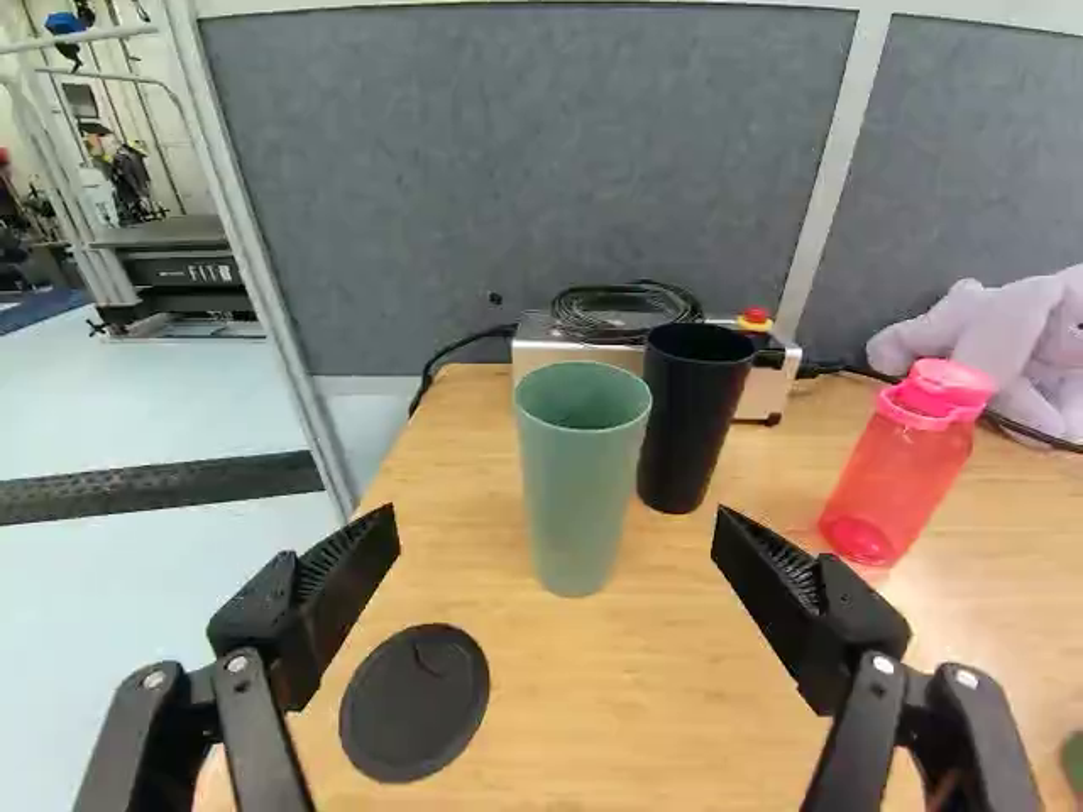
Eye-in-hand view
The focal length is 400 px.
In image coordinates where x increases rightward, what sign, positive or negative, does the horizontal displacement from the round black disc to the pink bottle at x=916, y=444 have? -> positive
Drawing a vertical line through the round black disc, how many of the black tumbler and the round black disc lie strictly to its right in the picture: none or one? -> one
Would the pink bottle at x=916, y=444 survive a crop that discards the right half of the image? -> no
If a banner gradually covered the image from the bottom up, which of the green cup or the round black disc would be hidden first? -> the round black disc
